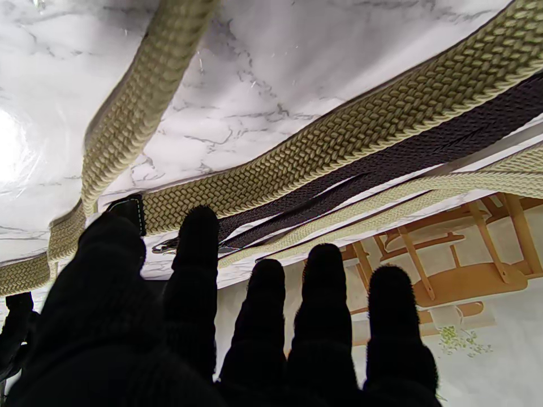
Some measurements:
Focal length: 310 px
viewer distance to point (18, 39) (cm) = 10.5
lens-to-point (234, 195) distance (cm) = 21.2
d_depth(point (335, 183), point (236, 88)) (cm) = 12.8
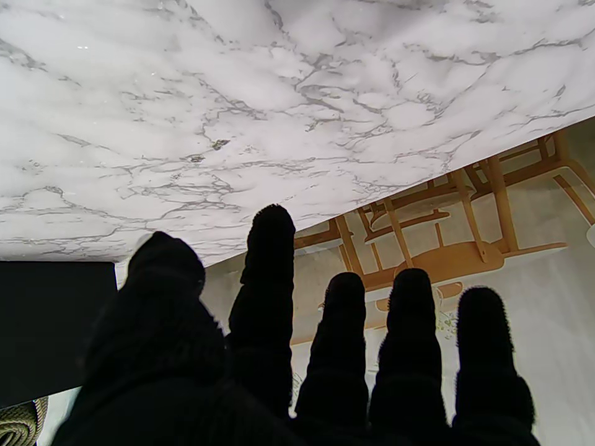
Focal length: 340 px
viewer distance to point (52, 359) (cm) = 38.7
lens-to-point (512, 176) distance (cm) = 54.4
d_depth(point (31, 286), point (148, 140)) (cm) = 17.3
